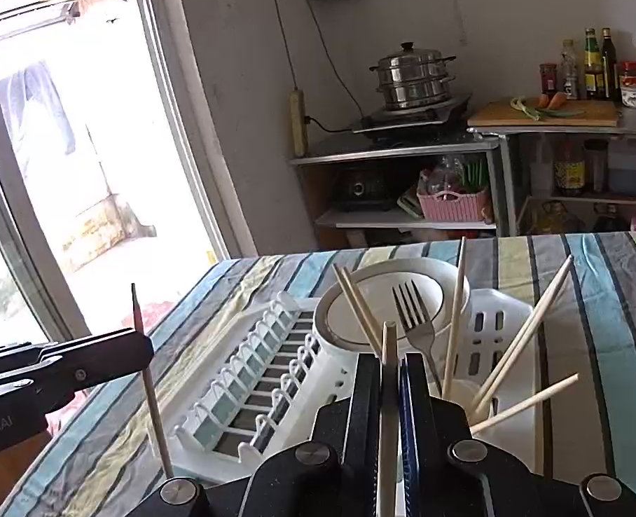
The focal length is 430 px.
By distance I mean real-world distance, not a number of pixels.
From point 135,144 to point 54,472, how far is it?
9.515 feet

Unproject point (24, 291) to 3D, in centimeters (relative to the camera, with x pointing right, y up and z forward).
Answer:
(-77.4, -8.4, 93.5)

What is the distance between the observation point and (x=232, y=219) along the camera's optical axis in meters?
1.425

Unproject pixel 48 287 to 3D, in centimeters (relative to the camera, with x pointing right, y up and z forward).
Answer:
(-70.9, -7.3, 96.6)

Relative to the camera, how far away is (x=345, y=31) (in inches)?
64.05

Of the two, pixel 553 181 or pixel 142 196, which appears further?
pixel 142 196

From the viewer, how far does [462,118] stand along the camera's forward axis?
1.392 metres

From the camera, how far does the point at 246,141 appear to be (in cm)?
135.5

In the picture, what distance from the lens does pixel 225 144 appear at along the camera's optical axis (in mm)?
1297

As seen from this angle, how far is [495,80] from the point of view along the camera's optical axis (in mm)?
1409

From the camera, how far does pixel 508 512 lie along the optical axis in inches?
2.21

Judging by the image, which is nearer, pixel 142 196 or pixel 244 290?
pixel 244 290

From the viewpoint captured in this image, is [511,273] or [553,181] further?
[553,181]

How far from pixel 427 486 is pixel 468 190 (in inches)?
50.59

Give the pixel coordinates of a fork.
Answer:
(412, 315)

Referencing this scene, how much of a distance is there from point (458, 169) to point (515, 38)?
0.580 meters

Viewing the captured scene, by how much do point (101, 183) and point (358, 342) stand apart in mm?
3743

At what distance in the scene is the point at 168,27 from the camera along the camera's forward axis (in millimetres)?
1148
